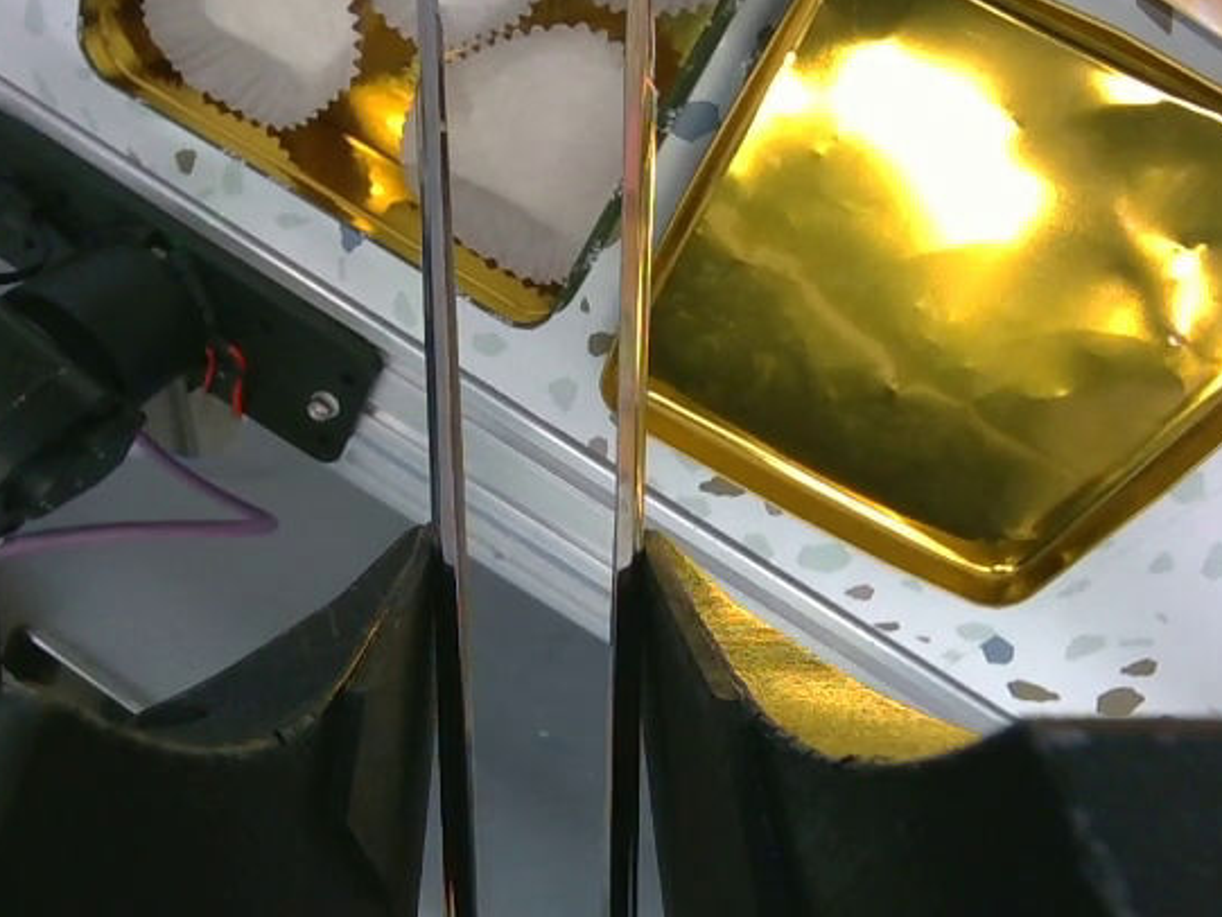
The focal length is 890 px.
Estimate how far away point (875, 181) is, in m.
0.26
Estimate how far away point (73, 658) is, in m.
0.61
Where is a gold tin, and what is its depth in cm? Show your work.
Location: (954, 276)
Edge pixels: (843, 536), (1115, 34)
Apparent size = sqrt((1115 - 843)**2 + (536 - 34)**2) = 571 px
True size ~ 18.0 cm
Distance = focal length * true size / apparent size = 890 * 18.0 / 571 = 28.1 cm
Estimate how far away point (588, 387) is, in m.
0.34
